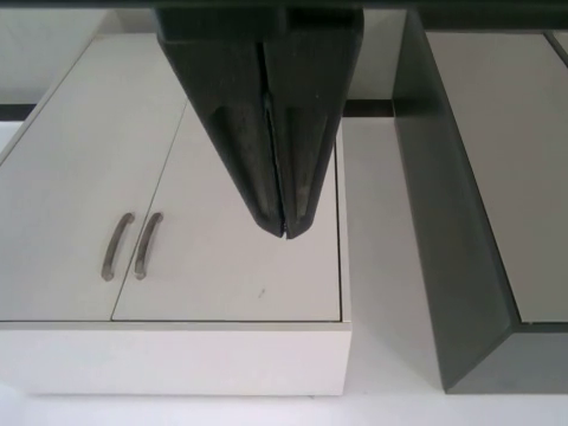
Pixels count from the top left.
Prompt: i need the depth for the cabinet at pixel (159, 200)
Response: Approximately 20.1 inches

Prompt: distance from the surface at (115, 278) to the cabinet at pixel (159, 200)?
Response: Approximately 4.4 inches

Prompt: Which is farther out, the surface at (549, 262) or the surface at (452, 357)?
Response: The surface at (452, 357)

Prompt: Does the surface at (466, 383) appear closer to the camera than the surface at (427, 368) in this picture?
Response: Yes

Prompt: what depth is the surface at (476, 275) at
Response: Approximately 18.0 inches

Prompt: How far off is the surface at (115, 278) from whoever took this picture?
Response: Approximately 17.5 inches

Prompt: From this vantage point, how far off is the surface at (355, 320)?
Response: Approximately 25.9 inches

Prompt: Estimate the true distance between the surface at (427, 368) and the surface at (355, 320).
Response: Approximately 5.4 inches

